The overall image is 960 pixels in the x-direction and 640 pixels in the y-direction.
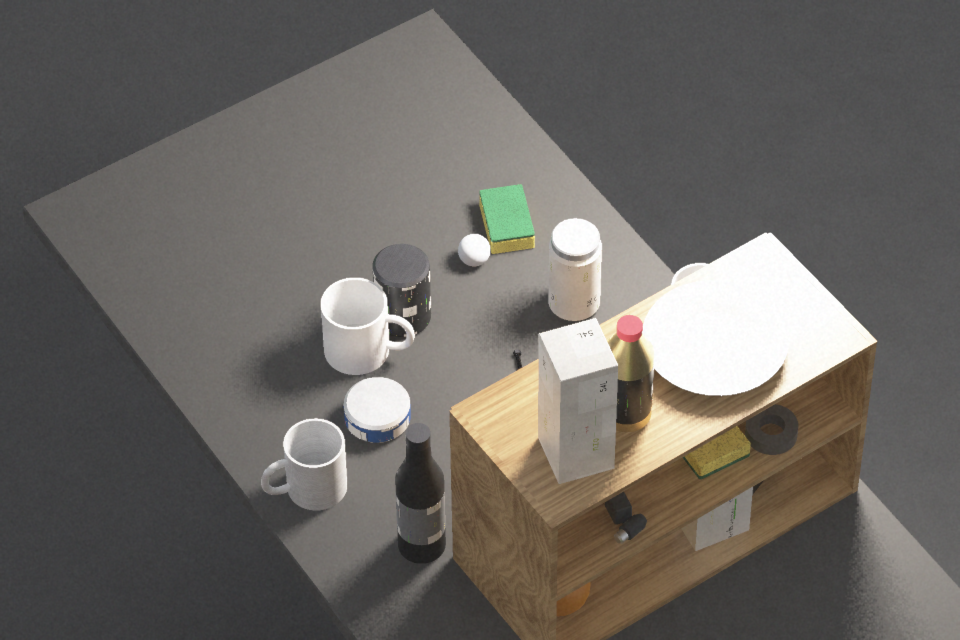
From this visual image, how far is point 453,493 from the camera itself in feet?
13.953

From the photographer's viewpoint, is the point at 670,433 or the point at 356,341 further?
the point at 356,341

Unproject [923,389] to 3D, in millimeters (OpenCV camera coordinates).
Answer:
(687, 108, 5427)

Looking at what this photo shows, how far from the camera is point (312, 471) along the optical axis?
14.271ft

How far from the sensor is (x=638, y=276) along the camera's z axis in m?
4.649

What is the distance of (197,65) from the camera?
5.868 meters

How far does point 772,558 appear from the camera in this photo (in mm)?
4363

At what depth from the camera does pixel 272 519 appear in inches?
173.47

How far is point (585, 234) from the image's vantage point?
4.515 meters

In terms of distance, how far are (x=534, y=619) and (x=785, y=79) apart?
1.846 metres

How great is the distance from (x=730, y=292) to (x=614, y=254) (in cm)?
47.1

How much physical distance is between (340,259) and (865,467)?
1.063 metres

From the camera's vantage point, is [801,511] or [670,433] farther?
[801,511]

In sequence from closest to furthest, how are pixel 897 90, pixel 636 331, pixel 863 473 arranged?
pixel 636 331 → pixel 863 473 → pixel 897 90

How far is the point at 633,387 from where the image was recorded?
404.3 cm

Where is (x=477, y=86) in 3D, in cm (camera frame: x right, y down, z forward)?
(-0.3, -32.4, 486.6)

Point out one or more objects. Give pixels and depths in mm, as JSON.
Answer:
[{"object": "jar", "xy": [574, 270], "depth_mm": 4514}, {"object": "plug", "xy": [619, 508], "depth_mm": 4185}]

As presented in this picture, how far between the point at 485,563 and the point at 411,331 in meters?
0.382
